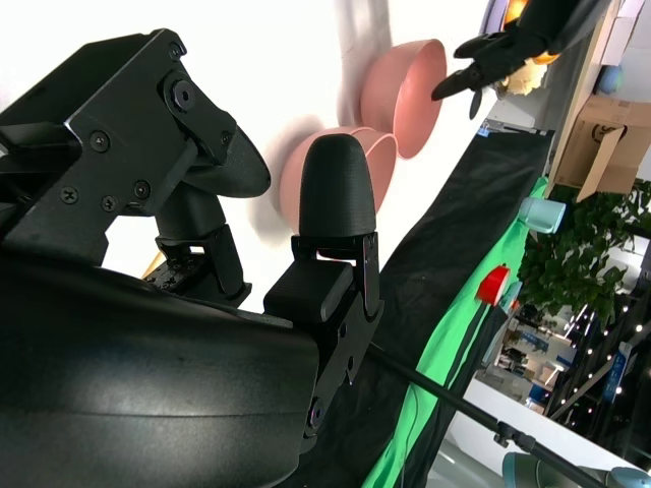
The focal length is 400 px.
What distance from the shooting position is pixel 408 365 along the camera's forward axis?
0.842 meters

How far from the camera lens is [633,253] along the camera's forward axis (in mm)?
3177

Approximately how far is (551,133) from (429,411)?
78.8 centimetres

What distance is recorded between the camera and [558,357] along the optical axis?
3592 millimetres

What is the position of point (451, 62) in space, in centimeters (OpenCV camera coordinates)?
(17.9, -26.7, 57.9)

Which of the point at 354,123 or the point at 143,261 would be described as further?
the point at 354,123

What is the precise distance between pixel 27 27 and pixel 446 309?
2.771 ft

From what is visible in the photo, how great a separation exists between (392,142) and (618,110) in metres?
1.891

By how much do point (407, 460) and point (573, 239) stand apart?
2.419 metres

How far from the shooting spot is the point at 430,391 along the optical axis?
2.613ft

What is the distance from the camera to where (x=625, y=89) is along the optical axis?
1821 millimetres

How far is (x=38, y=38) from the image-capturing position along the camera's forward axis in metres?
0.181

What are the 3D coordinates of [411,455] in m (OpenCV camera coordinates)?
(0.208, 0.525, 0.996)

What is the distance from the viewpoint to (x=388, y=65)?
378mm

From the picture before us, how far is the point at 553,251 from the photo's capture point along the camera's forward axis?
285.4 centimetres

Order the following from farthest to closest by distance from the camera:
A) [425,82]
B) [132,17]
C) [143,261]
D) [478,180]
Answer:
[478,180] → [425,82] → [143,261] → [132,17]

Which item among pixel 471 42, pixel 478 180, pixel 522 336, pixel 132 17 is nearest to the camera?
pixel 132 17

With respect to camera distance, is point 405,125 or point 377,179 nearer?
point 377,179

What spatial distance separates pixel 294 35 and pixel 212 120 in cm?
25.6

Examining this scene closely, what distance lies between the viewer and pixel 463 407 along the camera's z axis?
2.510 ft

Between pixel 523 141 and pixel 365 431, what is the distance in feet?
2.678

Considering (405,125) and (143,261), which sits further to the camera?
(405,125)

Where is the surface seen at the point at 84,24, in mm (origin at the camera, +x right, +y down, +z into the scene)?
(-119, -109, 194)
